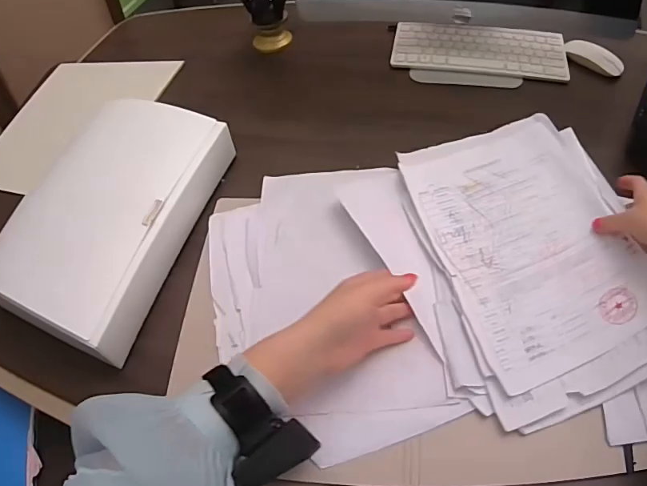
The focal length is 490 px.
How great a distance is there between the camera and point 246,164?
625mm

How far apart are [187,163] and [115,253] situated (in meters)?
0.137

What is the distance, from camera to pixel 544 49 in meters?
0.681

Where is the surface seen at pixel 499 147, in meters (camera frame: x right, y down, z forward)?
(0.214, -0.116, 0.566)

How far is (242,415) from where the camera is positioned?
355 mm

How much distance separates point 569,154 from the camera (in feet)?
1.738

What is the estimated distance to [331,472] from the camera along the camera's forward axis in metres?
0.399

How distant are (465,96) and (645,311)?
0.397 metres

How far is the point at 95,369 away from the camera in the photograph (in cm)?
47.8

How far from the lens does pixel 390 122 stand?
25.09 inches

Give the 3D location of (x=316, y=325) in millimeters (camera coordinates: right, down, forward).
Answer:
(-6, 65, 384)

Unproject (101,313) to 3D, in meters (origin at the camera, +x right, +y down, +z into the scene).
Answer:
(-0.224, 0.073, 0.454)

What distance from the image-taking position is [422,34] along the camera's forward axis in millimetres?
731

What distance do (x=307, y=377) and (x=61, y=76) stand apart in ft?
2.649

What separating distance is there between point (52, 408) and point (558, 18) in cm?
96.4

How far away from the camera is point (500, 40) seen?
2.308 ft
